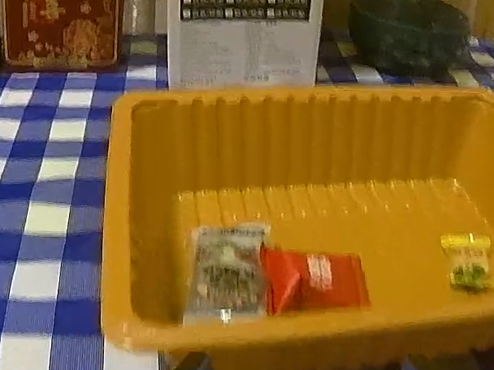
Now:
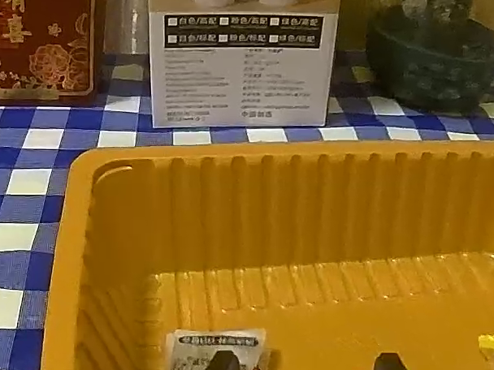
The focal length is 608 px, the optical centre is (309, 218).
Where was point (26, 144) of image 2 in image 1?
[62, 102]
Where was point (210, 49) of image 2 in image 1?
[217, 23]
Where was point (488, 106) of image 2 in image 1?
[456, 73]
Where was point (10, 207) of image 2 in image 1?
[53, 148]
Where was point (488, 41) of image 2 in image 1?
[453, 16]
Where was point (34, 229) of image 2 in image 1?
[76, 163]
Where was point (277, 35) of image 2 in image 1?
[273, 10]
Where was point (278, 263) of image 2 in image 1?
[277, 184]
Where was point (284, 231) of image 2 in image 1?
[282, 159]
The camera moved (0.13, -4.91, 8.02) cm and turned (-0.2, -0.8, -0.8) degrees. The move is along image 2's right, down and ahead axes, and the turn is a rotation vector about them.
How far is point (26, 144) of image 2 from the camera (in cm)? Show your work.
Same point in image 1: (62, 102)
Lens distortion: too large to triangulate
Estimated depth ≈ 39.8 cm
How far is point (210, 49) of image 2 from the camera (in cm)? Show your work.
Same point in image 1: (217, 23)
Lens distortion: too large to triangulate
Estimated depth ≈ 41.2 cm
